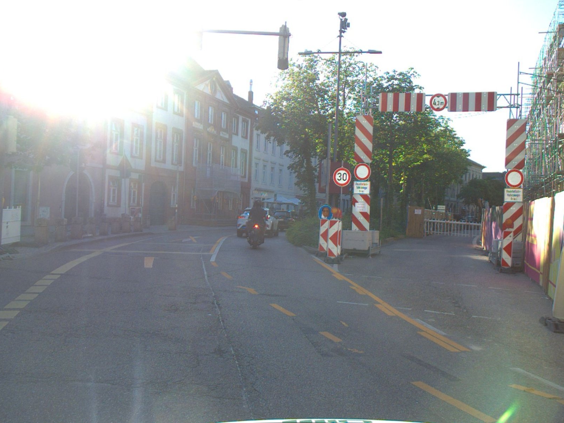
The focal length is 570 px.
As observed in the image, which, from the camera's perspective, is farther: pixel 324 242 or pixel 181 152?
pixel 181 152

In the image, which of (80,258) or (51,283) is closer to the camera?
(51,283)

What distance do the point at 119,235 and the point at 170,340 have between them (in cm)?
1877

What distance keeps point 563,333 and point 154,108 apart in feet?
127

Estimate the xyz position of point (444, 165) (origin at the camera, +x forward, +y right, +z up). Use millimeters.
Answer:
(61281, 17606, 4715)

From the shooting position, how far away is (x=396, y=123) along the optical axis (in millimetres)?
37931

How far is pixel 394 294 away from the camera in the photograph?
10.3 m

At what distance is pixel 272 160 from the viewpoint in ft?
217

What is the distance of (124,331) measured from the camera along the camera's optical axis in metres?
6.53

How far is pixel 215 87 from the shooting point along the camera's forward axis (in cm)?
5154

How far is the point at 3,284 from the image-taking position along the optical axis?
32.1 feet

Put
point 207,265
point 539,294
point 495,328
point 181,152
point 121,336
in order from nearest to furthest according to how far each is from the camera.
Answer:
point 121,336, point 495,328, point 539,294, point 207,265, point 181,152

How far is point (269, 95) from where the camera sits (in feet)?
117

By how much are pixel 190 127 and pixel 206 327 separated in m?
41.7

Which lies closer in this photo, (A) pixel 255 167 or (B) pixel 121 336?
(B) pixel 121 336

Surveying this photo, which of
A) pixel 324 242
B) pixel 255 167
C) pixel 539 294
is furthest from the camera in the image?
pixel 255 167

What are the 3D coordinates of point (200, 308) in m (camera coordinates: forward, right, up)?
(8.19, -1.16, -1.32)

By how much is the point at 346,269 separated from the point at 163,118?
32708 mm

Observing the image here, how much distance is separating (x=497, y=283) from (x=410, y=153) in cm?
3066

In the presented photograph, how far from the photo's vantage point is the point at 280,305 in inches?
335

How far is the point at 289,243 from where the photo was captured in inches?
888

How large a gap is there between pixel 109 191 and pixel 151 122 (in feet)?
22.8

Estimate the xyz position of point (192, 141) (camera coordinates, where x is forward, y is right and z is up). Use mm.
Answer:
(47859, -7475, 5574)
